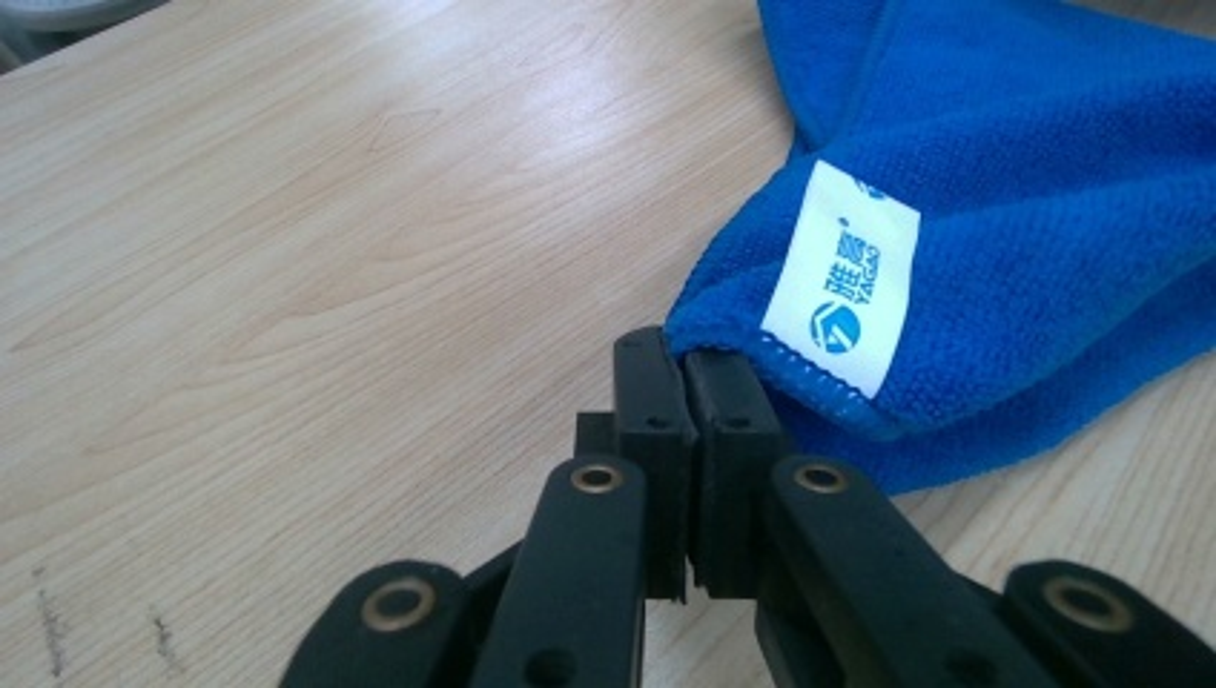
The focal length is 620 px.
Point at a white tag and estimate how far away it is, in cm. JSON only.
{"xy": [838, 308], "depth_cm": 11.1}
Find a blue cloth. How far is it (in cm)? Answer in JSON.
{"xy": [1025, 325], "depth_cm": 11.3}
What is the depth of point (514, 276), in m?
0.186
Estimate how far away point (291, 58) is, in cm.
26.8
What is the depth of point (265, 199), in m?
0.218
